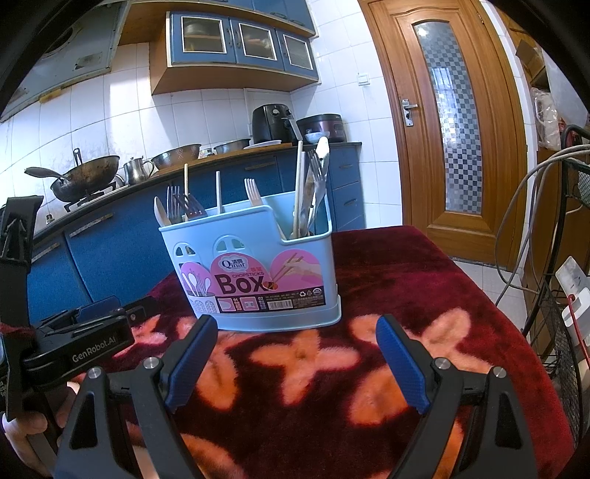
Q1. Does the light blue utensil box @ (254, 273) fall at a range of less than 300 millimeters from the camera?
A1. Yes

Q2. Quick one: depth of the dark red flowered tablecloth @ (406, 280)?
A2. 287 millimeters

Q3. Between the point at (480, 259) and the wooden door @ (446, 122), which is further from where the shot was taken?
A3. The point at (480, 259)

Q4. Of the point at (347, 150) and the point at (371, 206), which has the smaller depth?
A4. The point at (347, 150)

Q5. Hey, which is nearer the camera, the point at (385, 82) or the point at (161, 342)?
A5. The point at (161, 342)

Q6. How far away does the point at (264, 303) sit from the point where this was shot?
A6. 238 millimeters

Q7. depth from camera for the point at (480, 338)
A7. 160 millimeters

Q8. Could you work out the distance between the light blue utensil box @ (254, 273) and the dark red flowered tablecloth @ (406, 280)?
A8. 205 millimeters

